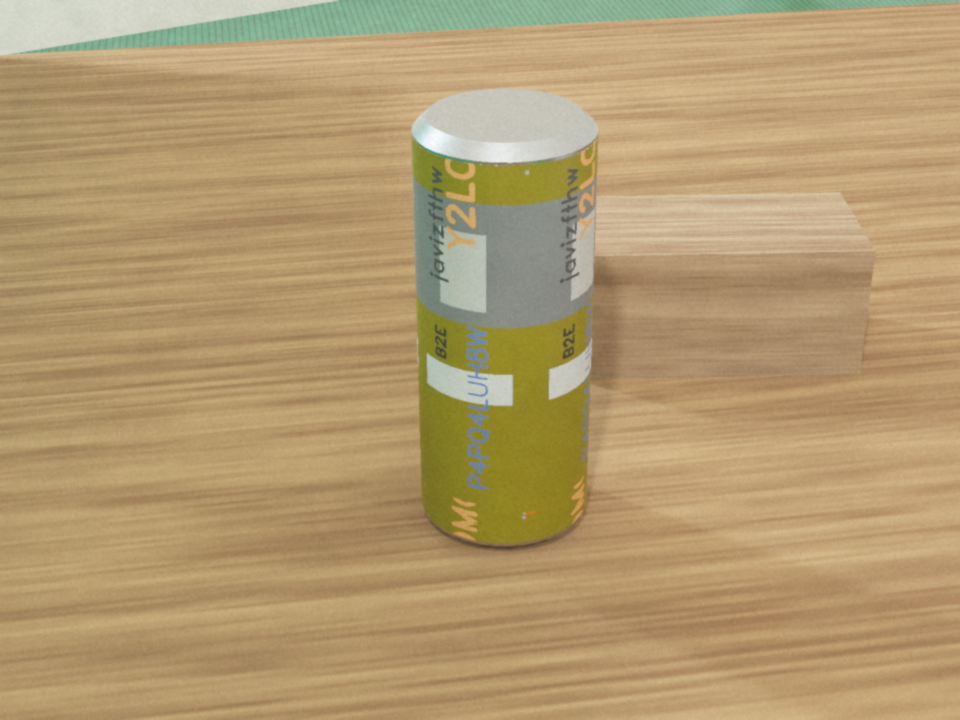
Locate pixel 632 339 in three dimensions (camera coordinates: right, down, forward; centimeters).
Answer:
(5.6, -0.8, 56.9)

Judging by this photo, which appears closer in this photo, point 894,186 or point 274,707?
point 274,707

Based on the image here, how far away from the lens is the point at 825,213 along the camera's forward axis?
0.585 m

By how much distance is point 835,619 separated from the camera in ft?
1.481

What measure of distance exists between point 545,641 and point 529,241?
0.114 meters

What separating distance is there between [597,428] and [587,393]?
7.5 centimetres

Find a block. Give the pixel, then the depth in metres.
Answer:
[729,286], 0.560 metres

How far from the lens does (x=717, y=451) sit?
532mm

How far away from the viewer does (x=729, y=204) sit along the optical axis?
1.945 ft

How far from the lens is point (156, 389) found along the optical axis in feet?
1.877

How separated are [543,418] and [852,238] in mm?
170

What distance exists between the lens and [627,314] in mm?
564

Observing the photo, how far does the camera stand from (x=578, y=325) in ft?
1.485

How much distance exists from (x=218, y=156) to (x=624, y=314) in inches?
11.64

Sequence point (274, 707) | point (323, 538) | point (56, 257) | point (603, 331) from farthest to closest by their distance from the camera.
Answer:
point (56, 257) → point (603, 331) → point (323, 538) → point (274, 707)

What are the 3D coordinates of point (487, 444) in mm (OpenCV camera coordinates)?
(2, 25, 460)

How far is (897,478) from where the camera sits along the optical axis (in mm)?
517

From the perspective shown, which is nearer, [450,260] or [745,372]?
[450,260]
